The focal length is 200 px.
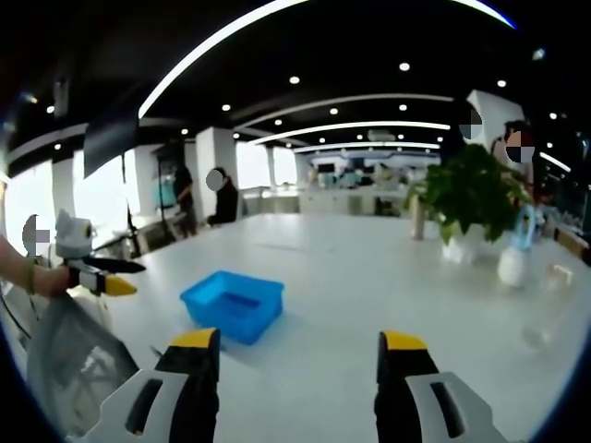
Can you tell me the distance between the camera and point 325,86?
97.25 inches

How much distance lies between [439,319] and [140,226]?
2466 mm

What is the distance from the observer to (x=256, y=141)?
4704 millimetres

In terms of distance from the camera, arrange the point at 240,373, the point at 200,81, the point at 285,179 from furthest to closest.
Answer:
1. the point at 285,179
2. the point at 200,81
3. the point at 240,373

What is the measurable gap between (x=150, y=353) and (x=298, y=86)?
3482mm

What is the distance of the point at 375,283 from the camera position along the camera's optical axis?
0.41 m

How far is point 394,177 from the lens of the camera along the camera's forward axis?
4382 mm

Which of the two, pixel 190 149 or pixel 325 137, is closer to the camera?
pixel 190 149

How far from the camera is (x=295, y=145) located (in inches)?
197.26

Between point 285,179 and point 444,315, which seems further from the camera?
point 285,179

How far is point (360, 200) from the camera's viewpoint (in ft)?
10.68

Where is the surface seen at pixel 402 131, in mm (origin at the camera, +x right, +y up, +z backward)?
(2825, 2848, -4186)

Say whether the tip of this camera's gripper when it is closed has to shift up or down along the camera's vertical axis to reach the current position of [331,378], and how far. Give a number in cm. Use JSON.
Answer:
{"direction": "down", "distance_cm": 11.7}

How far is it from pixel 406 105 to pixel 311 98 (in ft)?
6.36

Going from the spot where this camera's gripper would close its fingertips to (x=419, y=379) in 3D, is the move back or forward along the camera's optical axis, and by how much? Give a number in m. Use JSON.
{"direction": "back", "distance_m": 0.076}

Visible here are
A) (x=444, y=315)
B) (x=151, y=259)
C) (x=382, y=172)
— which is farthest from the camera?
(x=382, y=172)

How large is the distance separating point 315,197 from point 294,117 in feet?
8.36

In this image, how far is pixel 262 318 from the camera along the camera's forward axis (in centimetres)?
28.1

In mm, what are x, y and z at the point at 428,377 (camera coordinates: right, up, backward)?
(52, -56, -49)

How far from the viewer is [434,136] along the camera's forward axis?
379.4 centimetres

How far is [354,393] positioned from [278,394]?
90 millimetres

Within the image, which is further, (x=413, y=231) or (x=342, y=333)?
(x=413, y=231)

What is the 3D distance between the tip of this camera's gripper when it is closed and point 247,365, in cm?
17.0

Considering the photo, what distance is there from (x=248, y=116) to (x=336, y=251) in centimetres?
400.5

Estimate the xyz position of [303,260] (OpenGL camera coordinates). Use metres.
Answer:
(0.017, -0.070, -0.566)

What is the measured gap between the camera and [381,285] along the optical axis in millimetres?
396

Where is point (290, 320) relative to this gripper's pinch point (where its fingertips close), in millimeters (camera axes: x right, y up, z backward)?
(-17, -85, -194)
